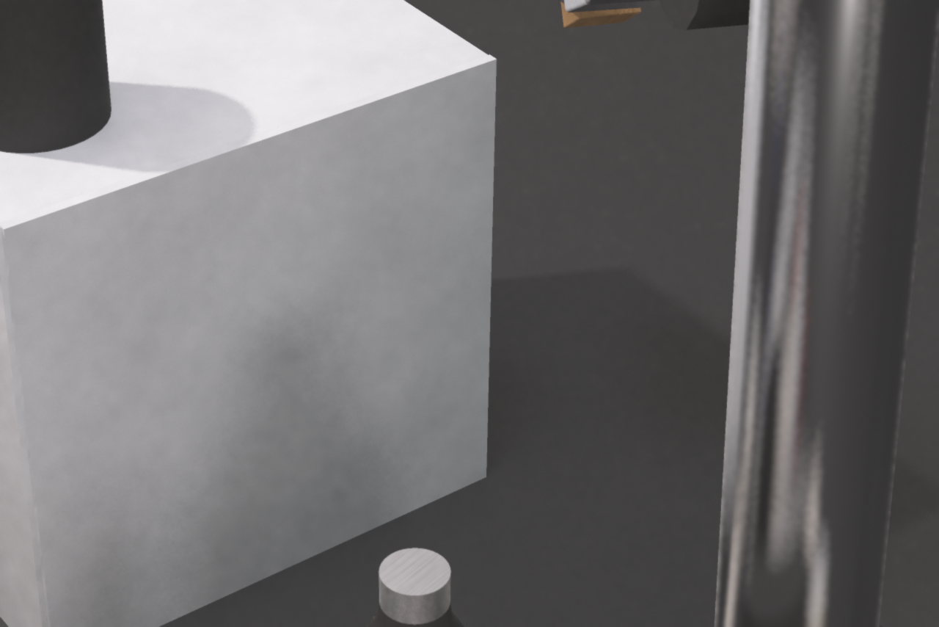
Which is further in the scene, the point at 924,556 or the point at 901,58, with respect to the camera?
the point at 924,556

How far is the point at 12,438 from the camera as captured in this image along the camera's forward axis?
127.3 centimetres

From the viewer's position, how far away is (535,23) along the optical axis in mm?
2043

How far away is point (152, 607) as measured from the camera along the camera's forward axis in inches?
54.50

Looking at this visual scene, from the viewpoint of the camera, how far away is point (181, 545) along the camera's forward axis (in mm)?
1374

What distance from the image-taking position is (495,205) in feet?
5.885

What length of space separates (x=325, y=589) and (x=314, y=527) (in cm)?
4.0

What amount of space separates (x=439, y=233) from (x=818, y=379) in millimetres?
425

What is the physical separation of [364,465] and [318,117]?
256 mm

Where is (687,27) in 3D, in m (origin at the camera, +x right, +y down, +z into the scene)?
(0.108, -0.141, 1.149)

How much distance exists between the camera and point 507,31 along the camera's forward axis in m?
2.030

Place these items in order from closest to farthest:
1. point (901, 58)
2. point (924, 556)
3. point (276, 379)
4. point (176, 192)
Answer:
point (901, 58) → point (176, 192) → point (276, 379) → point (924, 556)

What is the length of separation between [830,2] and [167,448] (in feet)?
1.825

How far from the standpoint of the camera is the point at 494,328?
1658 mm

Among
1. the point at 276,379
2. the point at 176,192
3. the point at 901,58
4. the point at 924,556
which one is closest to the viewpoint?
the point at 901,58

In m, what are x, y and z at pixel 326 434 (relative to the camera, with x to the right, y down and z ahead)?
(-0.087, 0.073, 1.405)

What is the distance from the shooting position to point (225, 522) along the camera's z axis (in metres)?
1.388

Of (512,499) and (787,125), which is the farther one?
(512,499)

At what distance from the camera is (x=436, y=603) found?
963mm

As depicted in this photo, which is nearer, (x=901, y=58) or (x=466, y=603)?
(x=901, y=58)

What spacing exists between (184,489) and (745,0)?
1.486ft

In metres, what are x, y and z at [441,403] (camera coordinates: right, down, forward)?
(-0.017, 0.056, 1.457)

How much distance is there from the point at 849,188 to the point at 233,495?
54.3 centimetres
